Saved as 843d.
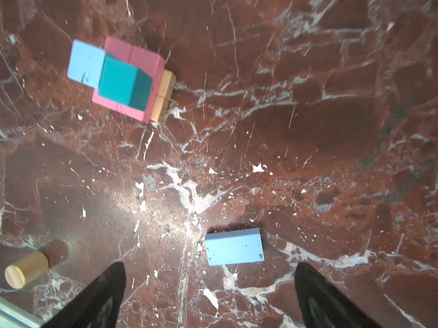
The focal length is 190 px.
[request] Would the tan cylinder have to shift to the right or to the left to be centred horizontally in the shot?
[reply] Right
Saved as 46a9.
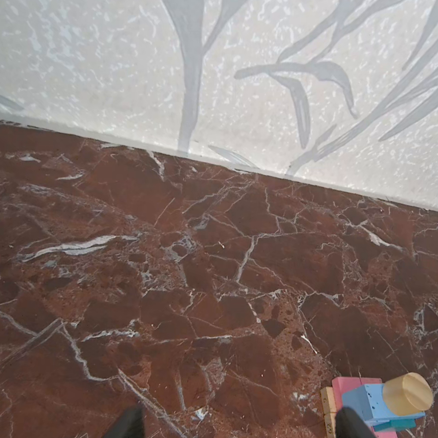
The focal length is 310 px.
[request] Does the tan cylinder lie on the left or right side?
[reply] Right
